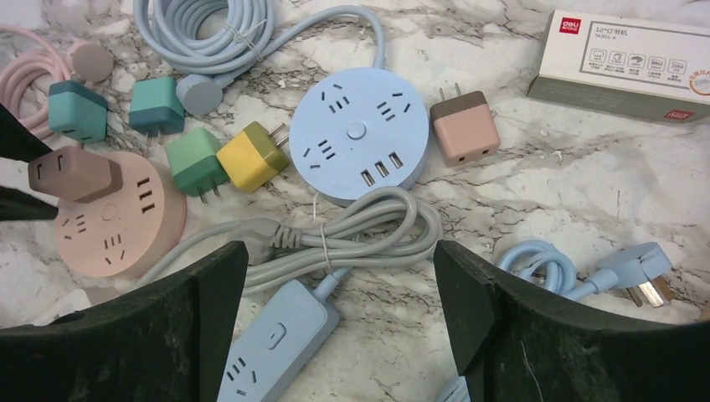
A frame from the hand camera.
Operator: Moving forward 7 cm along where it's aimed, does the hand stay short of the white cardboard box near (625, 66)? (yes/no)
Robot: yes
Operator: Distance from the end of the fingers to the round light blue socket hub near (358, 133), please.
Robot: around 14.3 cm
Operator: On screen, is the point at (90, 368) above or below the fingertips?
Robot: below
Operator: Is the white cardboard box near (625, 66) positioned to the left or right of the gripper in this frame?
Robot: right
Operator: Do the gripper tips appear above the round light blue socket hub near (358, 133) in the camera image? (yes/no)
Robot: no
